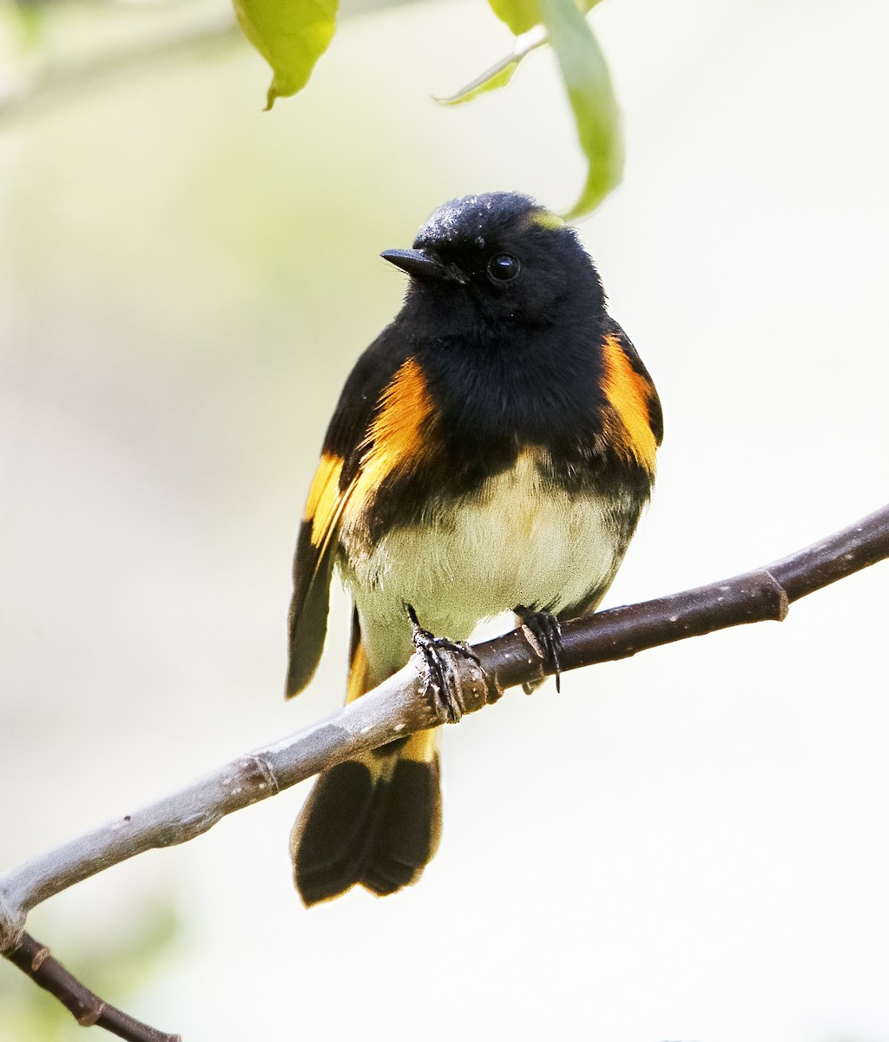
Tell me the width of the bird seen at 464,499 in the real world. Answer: About 4.8 cm
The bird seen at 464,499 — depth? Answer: About 27.1 cm
